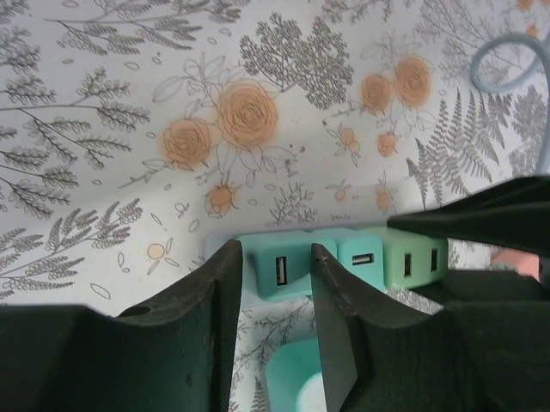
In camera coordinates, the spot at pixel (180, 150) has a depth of 19.3 cm.
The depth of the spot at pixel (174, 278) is 19.9 cm.
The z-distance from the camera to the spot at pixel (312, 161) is 23.4 cm.
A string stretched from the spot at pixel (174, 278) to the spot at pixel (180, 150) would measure 7.5 cm.
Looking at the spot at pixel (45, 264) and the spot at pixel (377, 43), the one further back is the spot at pixel (377, 43).
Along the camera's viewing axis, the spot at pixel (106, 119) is 17.5 cm out.
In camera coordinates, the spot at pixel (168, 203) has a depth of 19.3 cm.
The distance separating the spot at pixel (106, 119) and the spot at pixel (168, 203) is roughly 5.5 cm.
